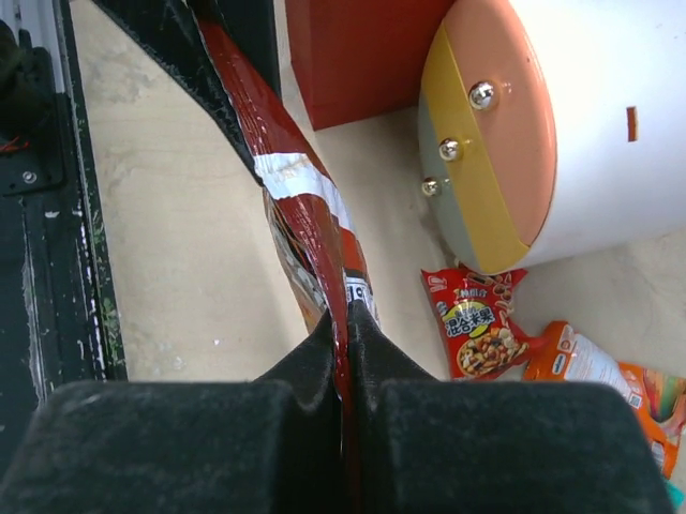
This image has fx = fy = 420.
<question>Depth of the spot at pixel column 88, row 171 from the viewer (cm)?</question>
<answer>50.2 centimeters</answer>
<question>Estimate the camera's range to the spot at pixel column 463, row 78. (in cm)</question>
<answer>34.8 centimeters</answer>
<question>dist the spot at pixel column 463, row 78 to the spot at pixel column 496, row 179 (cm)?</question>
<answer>9.2 centimeters</answer>
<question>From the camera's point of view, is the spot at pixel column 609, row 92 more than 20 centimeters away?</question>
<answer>yes</answer>
